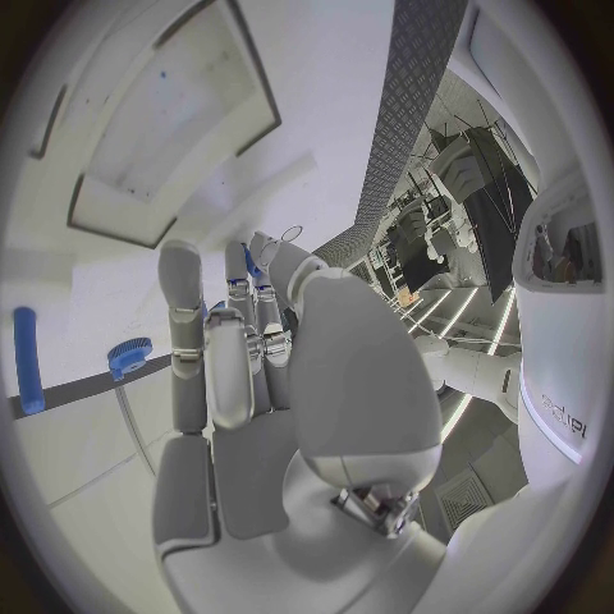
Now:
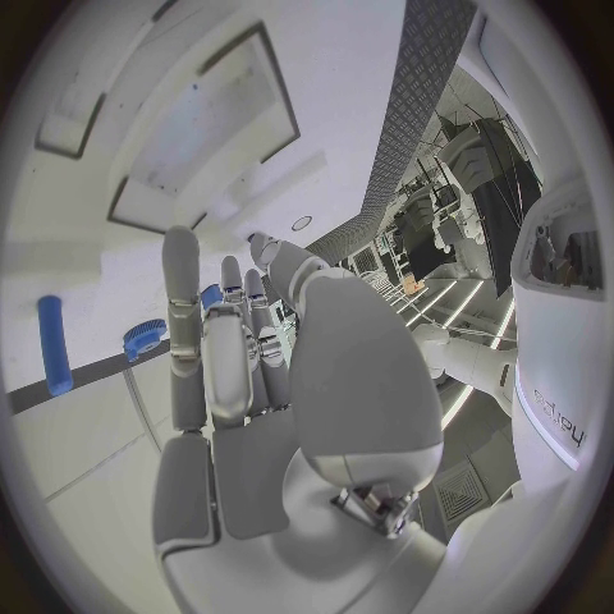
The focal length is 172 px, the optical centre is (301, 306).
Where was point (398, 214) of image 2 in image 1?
[391, 228]
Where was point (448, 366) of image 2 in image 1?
[448, 377]
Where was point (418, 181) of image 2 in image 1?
[410, 194]
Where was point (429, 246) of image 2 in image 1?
[422, 257]
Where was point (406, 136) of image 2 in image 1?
[400, 139]
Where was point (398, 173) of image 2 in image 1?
[392, 181]
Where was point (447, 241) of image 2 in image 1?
[440, 251]
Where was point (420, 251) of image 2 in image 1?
[413, 263]
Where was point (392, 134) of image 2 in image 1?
[385, 137]
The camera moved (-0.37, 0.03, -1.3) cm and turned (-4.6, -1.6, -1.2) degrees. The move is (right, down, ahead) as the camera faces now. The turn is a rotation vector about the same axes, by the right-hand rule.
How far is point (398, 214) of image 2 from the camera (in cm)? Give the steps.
In image 1: (391, 228)
Lens distortion: too large to triangulate
Estimated depth ≈ 207.3 cm
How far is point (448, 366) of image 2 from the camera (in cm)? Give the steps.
In image 1: (448, 377)
Lens distortion: too large to triangulate
Estimated depth ≈ 33.5 cm
